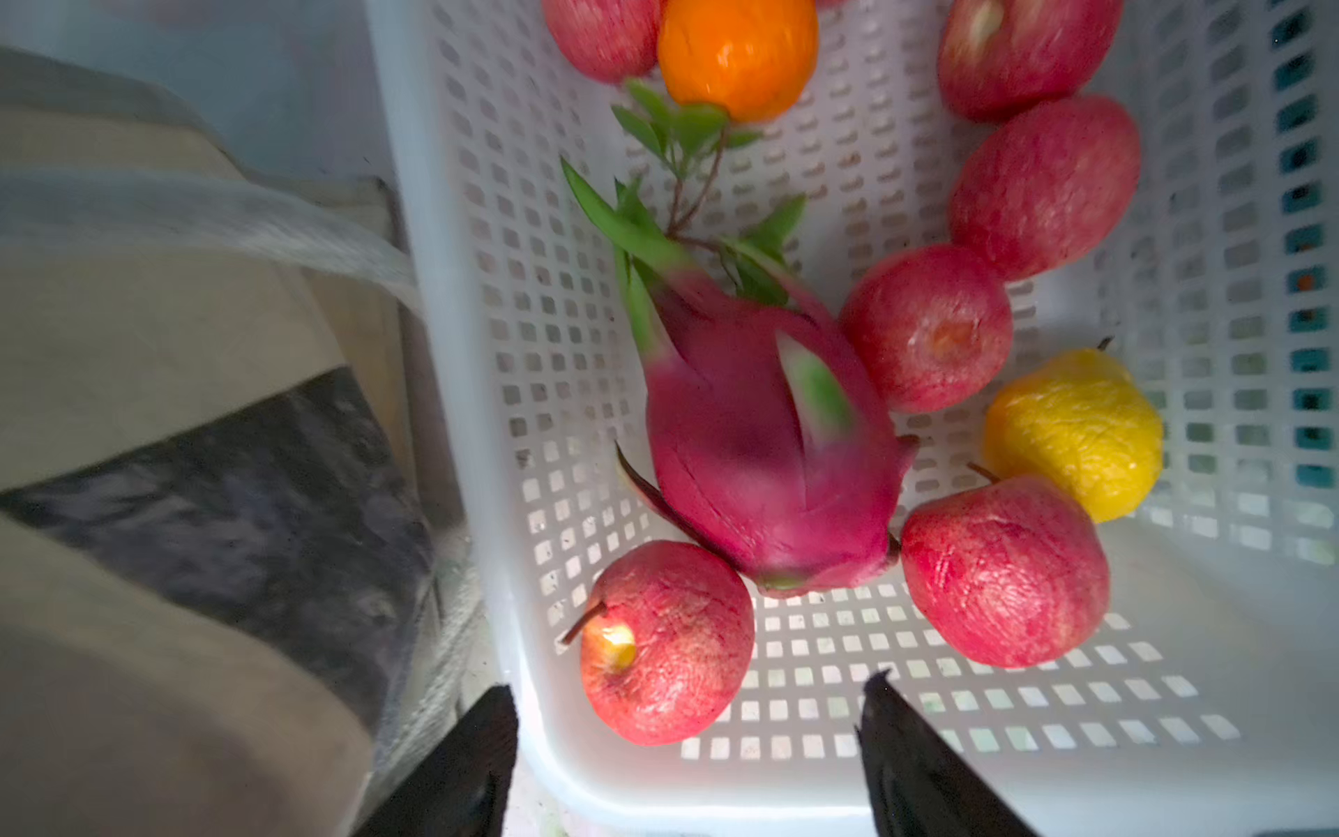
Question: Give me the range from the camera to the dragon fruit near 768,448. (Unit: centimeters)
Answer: 14.4cm

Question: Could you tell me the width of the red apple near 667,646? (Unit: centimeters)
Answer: 5.6cm

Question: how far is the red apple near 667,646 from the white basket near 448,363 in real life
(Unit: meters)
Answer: 0.105m

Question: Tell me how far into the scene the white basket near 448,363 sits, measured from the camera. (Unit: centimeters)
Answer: 14.5cm

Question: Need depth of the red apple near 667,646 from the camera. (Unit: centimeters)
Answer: 14.1cm

